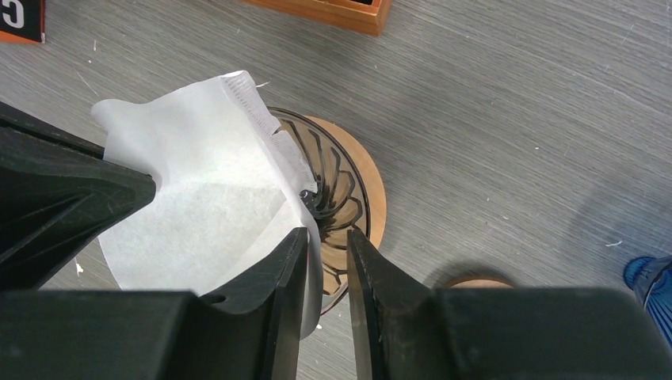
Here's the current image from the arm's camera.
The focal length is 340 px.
[INFO] gap fingertips the box near (28,29) (meters): 0.41
